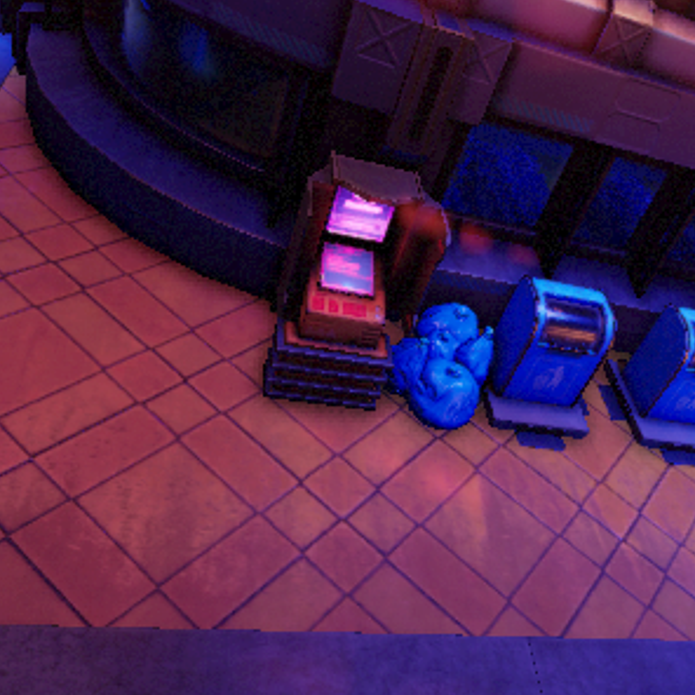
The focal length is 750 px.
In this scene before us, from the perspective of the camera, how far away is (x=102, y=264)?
7.21 metres

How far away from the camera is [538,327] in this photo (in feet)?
21.5

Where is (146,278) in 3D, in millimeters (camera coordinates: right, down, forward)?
(-1805, -648, 7225)

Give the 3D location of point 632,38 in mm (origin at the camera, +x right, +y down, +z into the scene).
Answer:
(2466, -2653, 6145)

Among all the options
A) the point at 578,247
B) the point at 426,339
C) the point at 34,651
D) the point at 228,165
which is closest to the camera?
the point at 34,651

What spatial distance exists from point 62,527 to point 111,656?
0.97m

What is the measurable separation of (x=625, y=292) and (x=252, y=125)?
434cm

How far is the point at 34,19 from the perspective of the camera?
29.2 feet

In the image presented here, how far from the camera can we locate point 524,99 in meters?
6.29

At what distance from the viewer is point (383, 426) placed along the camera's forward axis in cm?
660

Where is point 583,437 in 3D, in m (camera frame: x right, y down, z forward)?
(2.33, 0.88, 7.13)

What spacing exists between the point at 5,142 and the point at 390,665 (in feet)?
21.4

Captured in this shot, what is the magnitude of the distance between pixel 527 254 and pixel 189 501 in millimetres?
4406

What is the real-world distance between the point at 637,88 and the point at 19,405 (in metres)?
5.59

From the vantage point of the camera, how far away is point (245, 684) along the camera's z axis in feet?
15.4

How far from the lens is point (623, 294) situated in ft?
26.3

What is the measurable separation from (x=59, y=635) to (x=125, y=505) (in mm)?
967

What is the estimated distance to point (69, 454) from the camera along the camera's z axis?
18.4 ft

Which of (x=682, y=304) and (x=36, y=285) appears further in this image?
(x=682, y=304)

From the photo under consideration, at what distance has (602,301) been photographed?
6846 millimetres

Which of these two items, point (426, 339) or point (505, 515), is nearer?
point (505, 515)

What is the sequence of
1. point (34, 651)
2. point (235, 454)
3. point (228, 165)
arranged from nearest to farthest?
1. point (34, 651)
2. point (235, 454)
3. point (228, 165)

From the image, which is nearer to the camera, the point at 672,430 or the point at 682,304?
the point at 672,430
